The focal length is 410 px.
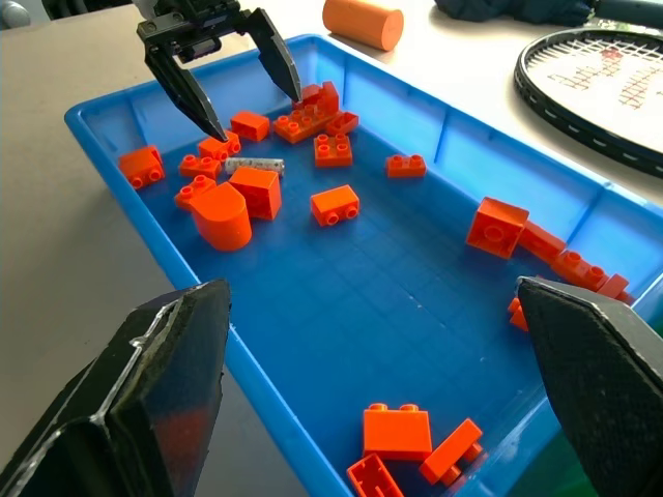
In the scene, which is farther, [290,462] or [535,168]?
[535,168]

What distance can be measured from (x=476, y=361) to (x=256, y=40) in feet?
0.925

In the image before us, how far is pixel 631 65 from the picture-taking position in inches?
18.03

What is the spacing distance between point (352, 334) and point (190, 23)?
23.0cm

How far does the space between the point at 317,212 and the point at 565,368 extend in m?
0.223

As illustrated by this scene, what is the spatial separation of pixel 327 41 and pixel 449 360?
293 mm

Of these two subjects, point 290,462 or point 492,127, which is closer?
point 290,462

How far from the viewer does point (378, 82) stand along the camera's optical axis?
34.0 cm

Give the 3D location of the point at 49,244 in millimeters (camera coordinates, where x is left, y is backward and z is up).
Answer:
(204, -295, 3)

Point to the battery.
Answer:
(254, 165)

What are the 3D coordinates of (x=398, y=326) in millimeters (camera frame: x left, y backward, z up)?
(-42, -241, -46)

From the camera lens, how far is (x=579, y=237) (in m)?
0.258

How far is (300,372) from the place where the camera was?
0.222m

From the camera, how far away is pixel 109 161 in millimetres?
265

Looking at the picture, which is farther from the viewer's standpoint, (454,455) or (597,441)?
(454,455)

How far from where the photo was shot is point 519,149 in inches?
10.60

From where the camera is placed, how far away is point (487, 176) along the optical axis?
0.294m

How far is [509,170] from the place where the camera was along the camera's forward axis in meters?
0.280
